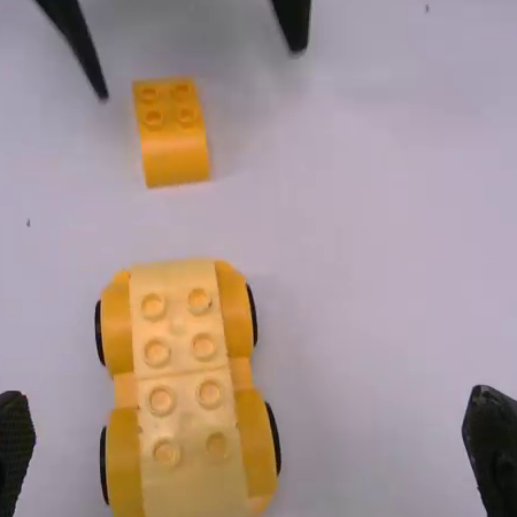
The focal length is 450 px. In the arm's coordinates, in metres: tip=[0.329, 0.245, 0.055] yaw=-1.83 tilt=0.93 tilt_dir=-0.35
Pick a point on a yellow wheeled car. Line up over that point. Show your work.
Yellow wheeled car: at (184, 394)
Spot straight below the gripper: (227, 435)
Error right in the image ≈ -0.015 m
Error up in the image ≈ 0.013 m
Image right, in the arm's axes = (cos(yaw), sin(yaw)) = (cos(-1.83), sin(-1.83)) = (-0.256, -0.967)
Image up, in the arm's axes = (-sin(yaw), cos(yaw)) = (0.967, -0.256)
Move = error right × image right + error up × image up = -0.015 × (-0.256, -0.967) + 0.013 × (0.967, -0.256) = (0.016, 0.011) m
Target = tip + move = (0.329, 0.245) + (0.016, 0.011) = (0.345, 0.256) m
Length of the move = √(0.016² + 0.011²) = 0.019 m
Lined up before moving (within 0.02 m)? 0.019 < 0.02, so yes
